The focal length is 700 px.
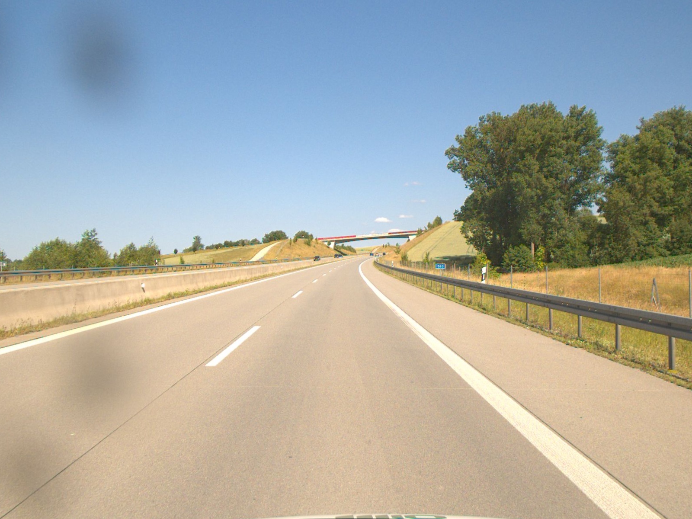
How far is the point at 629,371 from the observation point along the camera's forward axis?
984 cm

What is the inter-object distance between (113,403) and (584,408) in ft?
16.5

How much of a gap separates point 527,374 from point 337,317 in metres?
9.44

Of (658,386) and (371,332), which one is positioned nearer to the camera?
(658,386)

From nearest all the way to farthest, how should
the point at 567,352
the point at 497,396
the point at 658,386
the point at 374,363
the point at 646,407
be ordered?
the point at 646,407 < the point at 497,396 < the point at 658,386 < the point at 374,363 < the point at 567,352

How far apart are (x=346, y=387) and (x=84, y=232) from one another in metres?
67.7

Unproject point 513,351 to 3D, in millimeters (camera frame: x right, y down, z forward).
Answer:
(2851, 1496, 11856)

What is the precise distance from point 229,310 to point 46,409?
1361 centimetres

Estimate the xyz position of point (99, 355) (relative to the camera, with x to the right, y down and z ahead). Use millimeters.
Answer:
(-3883, 1438, 11067)

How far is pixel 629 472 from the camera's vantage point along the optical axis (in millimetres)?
5143

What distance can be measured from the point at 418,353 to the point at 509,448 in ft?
19.5

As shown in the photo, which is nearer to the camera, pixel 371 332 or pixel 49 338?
pixel 49 338

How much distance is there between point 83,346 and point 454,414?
7.73m

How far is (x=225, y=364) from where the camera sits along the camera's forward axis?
33.5 feet

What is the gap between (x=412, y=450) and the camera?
5.72m

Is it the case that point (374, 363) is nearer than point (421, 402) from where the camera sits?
No

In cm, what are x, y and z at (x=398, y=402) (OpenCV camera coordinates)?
(57, 148, 760)

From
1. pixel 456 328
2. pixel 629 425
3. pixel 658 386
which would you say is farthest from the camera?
pixel 456 328

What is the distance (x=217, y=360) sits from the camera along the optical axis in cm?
1066

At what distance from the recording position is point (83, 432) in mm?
6234

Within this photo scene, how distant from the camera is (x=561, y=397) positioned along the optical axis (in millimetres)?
7940

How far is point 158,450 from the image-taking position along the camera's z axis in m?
5.69

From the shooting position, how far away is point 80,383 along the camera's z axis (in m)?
8.54
